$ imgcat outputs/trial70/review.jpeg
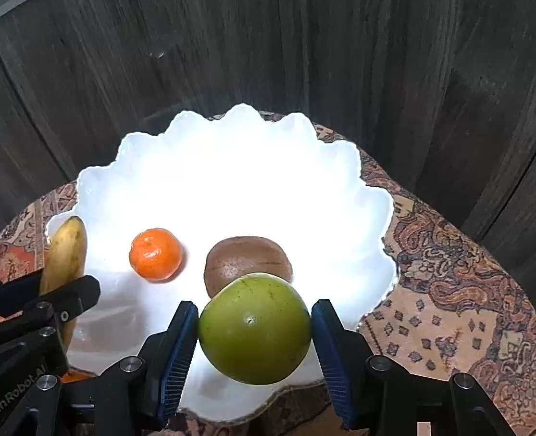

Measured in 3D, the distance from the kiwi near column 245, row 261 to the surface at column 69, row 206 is 27.7 centimeters.
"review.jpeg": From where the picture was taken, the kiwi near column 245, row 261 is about 20.0 centimeters away.
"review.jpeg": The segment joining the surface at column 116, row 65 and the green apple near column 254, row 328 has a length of 38.9 centimeters.
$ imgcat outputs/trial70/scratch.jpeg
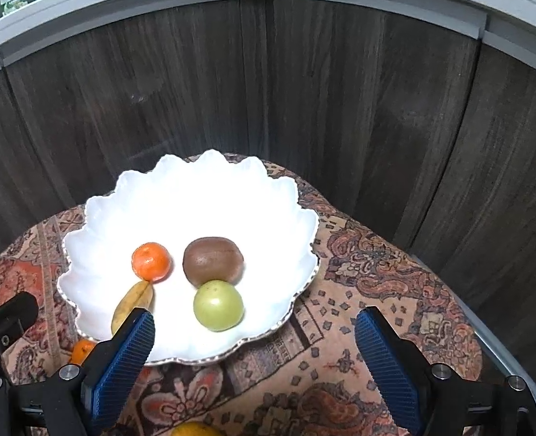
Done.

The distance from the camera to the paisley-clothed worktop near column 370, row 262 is 33.3 centimeters.
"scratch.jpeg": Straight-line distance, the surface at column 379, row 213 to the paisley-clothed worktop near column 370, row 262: 12.6 centimeters.
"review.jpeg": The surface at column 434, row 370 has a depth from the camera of 18.0 centimeters.
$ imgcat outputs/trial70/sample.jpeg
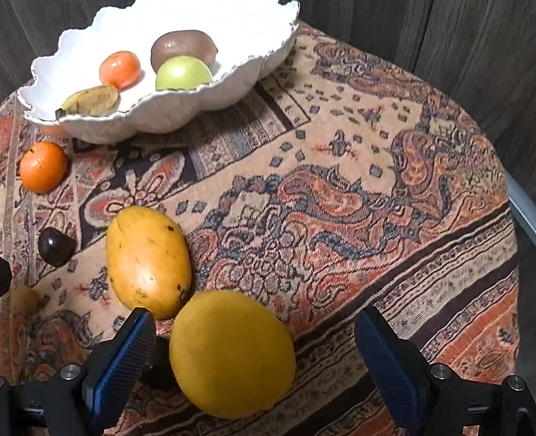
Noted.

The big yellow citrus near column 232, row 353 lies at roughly 10.2 centimeters from the camera.
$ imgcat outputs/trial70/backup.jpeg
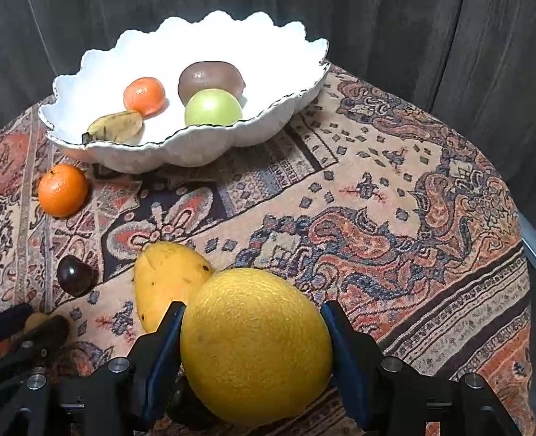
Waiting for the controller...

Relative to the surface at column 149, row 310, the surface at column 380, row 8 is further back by 17.1 centimeters.
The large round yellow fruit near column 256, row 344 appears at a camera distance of 8.0 centimeters.
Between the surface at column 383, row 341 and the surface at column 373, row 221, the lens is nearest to the surface at column 383, row 341.
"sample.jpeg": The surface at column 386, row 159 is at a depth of 21.0 centimeters.
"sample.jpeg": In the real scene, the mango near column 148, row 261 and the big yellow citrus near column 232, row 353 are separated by 6.8 centimeters, point to point.
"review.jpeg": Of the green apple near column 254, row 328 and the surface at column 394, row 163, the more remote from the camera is the surface at column 394, row 163.
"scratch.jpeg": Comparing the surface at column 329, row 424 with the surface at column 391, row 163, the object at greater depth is the surface at column 391, row 163.
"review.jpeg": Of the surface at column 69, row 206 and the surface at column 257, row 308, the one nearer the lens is the surface at column 257, row 308.
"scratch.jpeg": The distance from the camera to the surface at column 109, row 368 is 6.9 centimeters.
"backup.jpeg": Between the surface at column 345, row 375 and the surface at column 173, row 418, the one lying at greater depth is the surface at column 173, row 418.
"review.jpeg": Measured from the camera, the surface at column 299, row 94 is 51.7 centimeters away.
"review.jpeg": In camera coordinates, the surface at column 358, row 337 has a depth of 8.5 centimeters.
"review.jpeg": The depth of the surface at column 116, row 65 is 32.5 centimeters.
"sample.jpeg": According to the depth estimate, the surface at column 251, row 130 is 23.3 centimeters from the camera.
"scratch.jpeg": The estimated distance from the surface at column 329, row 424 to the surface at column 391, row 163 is 32.3 centimeters.
